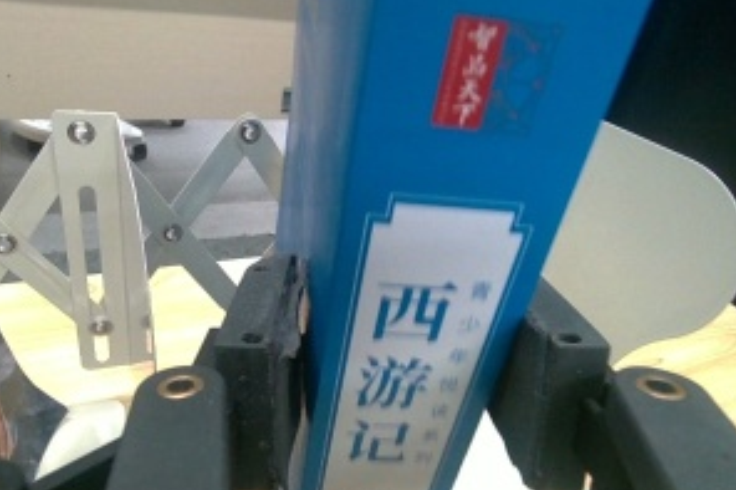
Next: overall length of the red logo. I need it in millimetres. 12mm.
